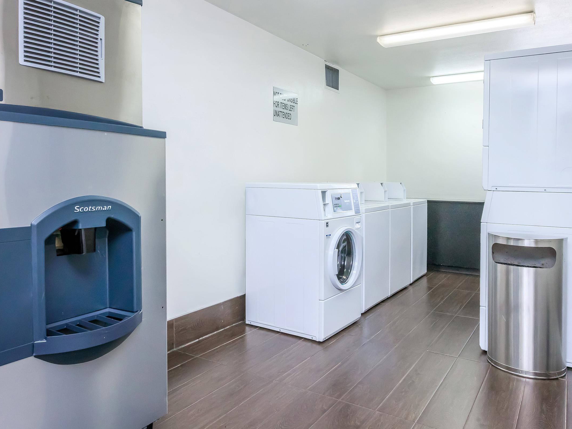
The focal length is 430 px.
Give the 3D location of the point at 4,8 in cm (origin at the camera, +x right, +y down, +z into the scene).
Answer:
(-98, -72, 149)

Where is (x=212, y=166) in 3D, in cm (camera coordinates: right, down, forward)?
(-54, -35, 312)

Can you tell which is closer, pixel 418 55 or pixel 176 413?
pixel 176 413

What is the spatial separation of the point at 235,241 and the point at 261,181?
23.4 inches

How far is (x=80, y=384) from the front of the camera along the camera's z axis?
60.2 inches

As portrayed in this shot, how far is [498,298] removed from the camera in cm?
259

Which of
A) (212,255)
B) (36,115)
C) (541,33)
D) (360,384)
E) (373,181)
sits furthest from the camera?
(373,181)

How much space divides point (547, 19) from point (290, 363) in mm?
3252

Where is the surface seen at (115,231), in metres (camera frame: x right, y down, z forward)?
(-0.69, 0.07, 1.71)

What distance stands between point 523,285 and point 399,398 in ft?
3.19

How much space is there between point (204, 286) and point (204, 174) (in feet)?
2.65

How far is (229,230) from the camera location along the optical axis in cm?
331

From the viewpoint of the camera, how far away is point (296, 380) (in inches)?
95.6

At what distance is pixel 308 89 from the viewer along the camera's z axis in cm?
428

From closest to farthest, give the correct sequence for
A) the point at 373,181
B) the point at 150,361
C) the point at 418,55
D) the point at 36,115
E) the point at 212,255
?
the point at 36,115 → the point at 150,361 → the point at 212,255 → the point at 418,55 → the point at 373,181

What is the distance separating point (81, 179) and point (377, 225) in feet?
9.13

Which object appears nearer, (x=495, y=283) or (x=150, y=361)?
(x=150, y=361)

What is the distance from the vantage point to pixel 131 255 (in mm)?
1694

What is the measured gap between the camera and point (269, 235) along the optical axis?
3259 mm

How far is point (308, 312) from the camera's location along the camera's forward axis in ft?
10.0

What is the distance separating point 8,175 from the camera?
4.31 ft

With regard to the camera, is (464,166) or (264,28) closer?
(264,28)

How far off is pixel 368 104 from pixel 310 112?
169 centimetres
